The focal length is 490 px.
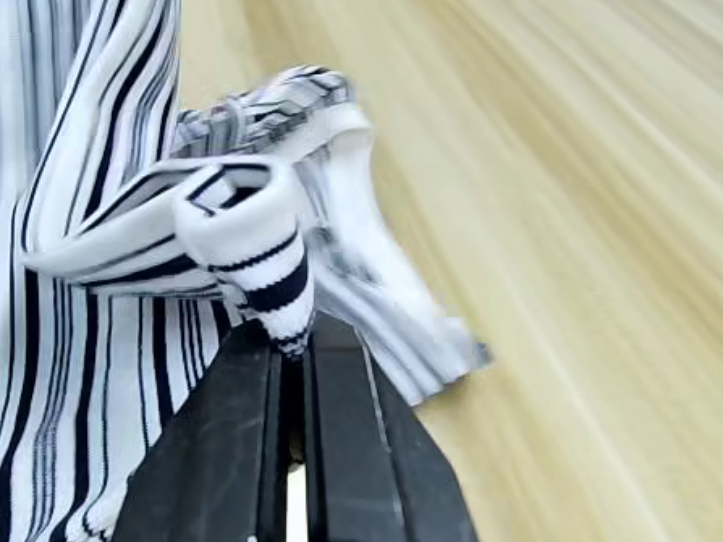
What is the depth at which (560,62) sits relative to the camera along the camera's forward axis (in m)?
0.460

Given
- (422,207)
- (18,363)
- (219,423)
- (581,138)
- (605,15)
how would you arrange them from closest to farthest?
(219,423)
(18,363)
(422,207)
(581,138)
(605,15)

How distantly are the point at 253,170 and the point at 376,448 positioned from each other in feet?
0.146

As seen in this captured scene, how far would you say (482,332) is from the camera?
8.91 inches

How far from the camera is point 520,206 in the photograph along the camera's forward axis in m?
0.303

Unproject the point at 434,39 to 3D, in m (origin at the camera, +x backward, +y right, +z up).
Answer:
(-0.429, 0.059, 0.193)

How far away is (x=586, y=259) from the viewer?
0.285m

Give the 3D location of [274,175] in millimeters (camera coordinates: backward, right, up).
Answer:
(-72, -13, 14)

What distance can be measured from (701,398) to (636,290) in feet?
0.207

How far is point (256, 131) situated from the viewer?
22.6 cm

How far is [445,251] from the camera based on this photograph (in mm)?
258

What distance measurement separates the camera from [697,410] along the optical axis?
0.231 m

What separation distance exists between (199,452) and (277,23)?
1.259 ft

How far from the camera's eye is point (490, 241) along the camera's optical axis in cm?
27.4

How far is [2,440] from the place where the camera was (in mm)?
125

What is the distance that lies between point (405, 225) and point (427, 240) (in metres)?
0.014

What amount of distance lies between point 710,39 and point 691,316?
480 millimetres

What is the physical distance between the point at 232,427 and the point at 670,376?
240 mm

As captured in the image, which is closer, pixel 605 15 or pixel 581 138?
pixel 581 138

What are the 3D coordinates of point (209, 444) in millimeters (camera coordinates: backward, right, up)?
(-59, -19, -22)

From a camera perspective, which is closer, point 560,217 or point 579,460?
point 579,460

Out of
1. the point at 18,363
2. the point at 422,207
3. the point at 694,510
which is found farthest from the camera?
the point at 422,207

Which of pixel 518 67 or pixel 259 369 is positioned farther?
pixel 518 67
